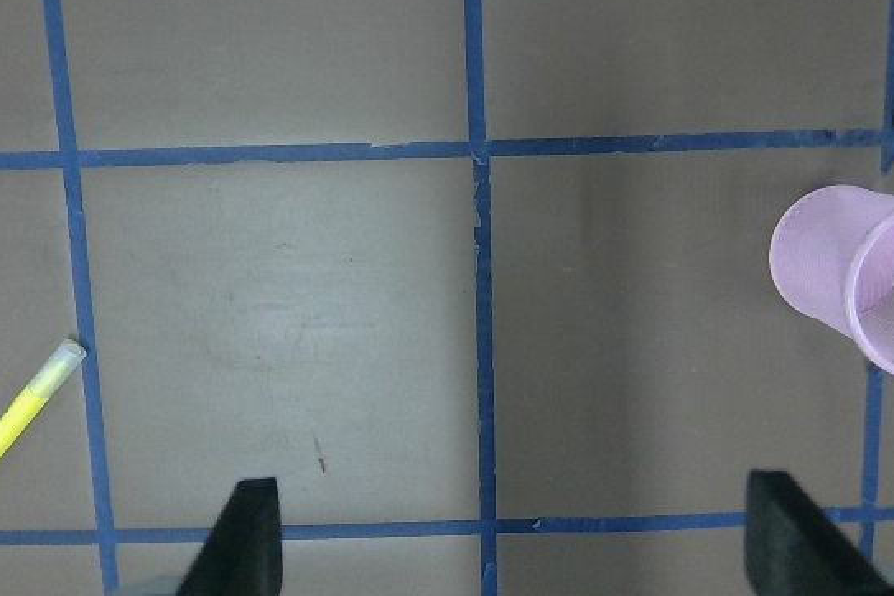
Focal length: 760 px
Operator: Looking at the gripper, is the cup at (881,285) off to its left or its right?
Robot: Going by the photo, right.
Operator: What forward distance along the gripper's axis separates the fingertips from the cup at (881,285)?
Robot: Approx. 0.296 metres.
